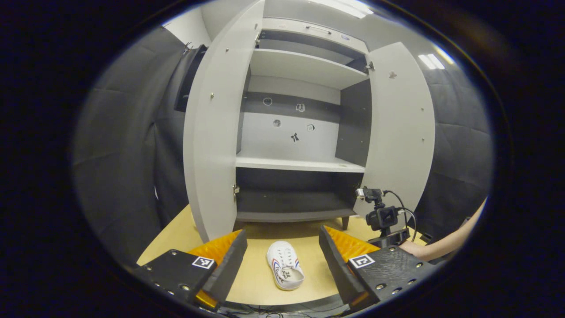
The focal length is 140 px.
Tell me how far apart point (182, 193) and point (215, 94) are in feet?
2.347

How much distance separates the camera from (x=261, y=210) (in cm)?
48.0

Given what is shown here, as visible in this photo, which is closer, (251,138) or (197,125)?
(197,125)

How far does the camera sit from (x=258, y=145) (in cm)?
64.3

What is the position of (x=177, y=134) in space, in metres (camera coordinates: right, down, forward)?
(-0.544, -0.157, 0.577)

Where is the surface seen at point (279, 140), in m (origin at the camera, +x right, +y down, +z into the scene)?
(-0.010, -0.105, 0.653)

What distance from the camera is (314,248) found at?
41.3cm

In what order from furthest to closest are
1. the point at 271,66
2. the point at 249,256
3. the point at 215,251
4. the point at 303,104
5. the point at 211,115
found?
the point at 303,104 → the point at 271,66 → the point at 249,256 → the point at 211,115 → the point at 215,251

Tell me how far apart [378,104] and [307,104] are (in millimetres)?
348

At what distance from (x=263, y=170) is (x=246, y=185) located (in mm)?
123

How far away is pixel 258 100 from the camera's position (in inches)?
23.46

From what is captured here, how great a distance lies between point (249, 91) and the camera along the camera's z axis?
58.0cm

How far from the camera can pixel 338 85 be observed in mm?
584

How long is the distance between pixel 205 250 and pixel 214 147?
17.6 cm

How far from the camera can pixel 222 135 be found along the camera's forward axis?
0.249 meters

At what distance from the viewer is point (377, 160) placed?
405mm

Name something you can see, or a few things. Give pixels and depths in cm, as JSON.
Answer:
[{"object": "open shoe cabinet", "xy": [300, 132], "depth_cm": 66.0}, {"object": "pale shelf", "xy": [300, 164], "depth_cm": 44.8}]

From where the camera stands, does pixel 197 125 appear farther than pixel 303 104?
No
